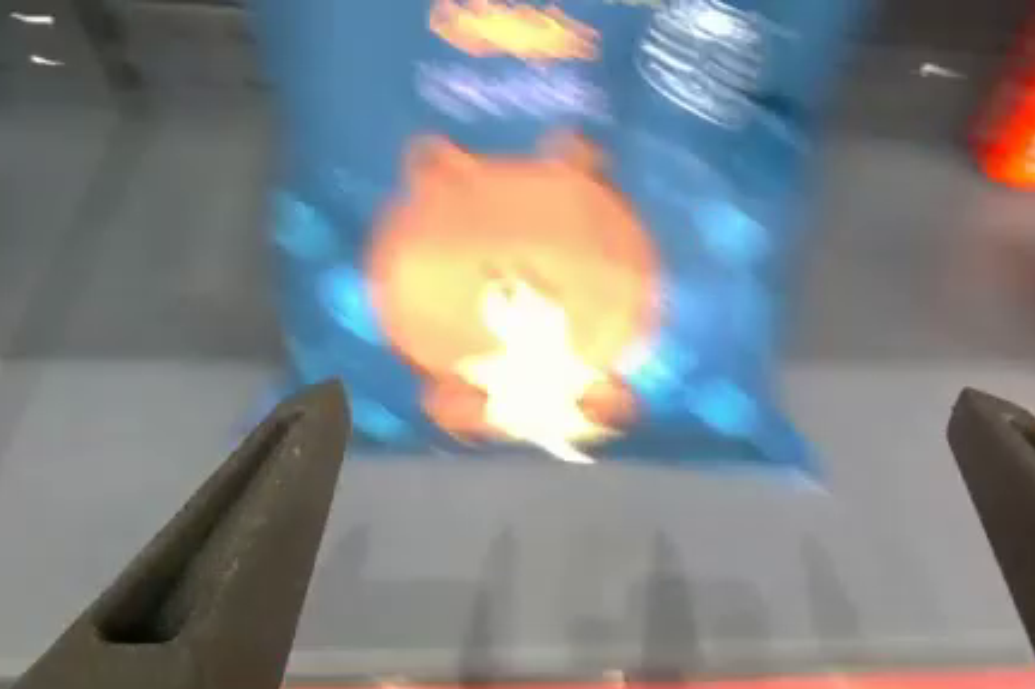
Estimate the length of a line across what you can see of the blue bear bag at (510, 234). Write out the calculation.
Actual span ≈ 16.7 cm
Edges: (277, 234), (793, 234)
Span in pixels = 793 - 277 = 516 px
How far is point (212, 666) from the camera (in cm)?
7.7
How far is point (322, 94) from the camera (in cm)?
21.0
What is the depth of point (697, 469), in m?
0.301
